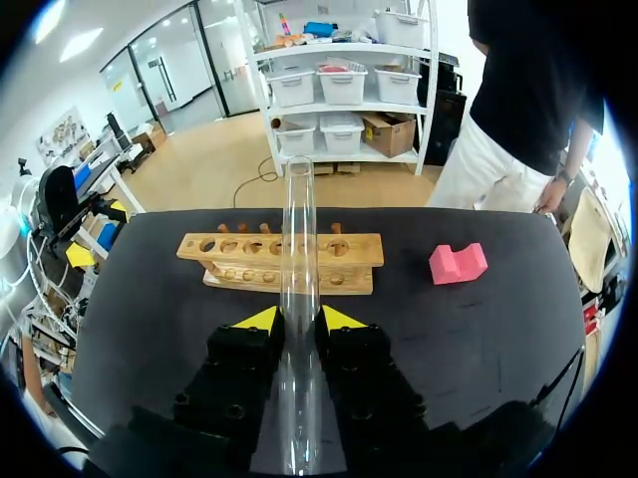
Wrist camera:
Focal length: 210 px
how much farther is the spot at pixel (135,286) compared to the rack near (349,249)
About 0.093 m.
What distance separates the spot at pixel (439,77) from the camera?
About 1.047 m.
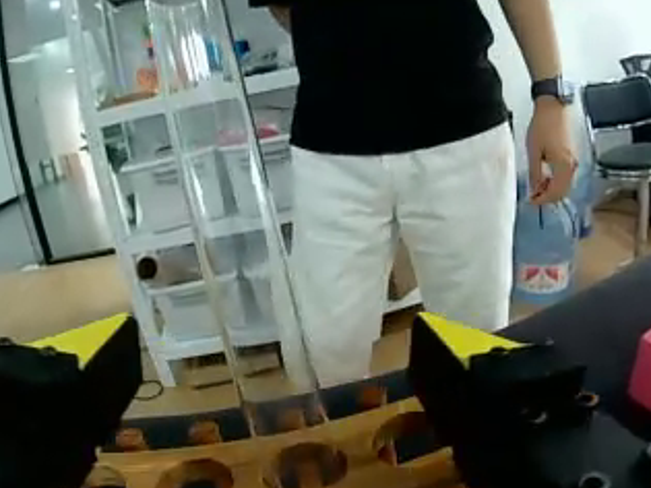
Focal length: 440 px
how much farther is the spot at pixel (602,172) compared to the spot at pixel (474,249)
About 0.559 m.
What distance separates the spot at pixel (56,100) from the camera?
About 2.664 m.
